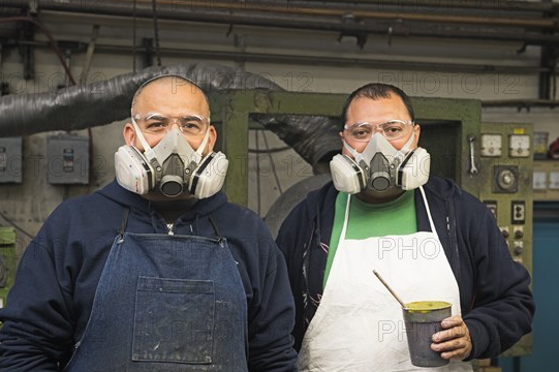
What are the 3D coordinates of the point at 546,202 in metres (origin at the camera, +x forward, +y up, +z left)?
(4.10, -0.09, -1.55)

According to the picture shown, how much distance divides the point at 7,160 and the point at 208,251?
2687 millimetres

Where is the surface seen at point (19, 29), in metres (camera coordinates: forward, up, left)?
(3.73, 0.84, 1.39)

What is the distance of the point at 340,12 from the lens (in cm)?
388

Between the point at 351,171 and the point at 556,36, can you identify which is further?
the point at 556,36

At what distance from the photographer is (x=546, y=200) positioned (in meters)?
4.07

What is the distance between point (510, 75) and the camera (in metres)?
4.33

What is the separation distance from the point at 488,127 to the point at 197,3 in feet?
5.46

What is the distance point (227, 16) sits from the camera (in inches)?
146

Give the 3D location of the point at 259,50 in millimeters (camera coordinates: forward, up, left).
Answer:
(4047, 783, 113)

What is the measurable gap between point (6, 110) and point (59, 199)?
796 millimetres

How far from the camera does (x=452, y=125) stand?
8.82 ft

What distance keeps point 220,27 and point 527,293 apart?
2.73 meters

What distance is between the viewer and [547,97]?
4296 millimetres

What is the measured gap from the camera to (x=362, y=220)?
5.76 feet

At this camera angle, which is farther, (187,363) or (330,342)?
(330,342)

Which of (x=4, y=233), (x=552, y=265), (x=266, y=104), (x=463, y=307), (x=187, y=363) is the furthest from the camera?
(x=552, y=265)

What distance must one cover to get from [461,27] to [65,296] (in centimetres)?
331

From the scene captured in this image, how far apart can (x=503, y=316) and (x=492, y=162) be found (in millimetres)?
1388

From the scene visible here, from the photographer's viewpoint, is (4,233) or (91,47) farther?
(91,47)

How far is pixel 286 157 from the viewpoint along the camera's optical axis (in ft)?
13.5

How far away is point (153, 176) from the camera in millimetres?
1409

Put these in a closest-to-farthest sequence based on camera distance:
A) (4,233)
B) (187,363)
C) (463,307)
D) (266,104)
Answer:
(187,363), (463,307), (266,104), (4,233)
